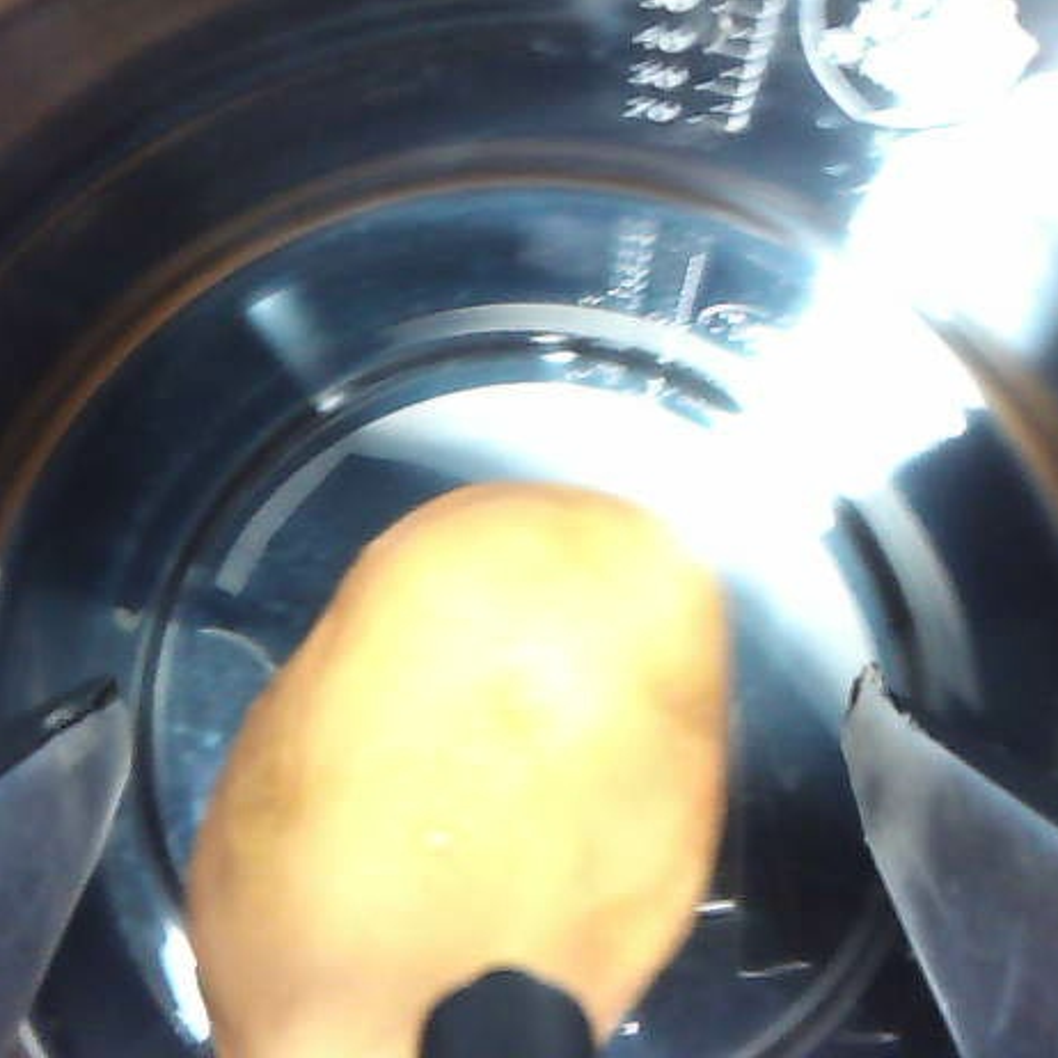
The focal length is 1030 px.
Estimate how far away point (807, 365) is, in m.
0.173
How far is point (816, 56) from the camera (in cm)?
12.8
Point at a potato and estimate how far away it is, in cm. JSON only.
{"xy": [475, 782], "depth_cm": 10.7}
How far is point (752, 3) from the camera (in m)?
0.125
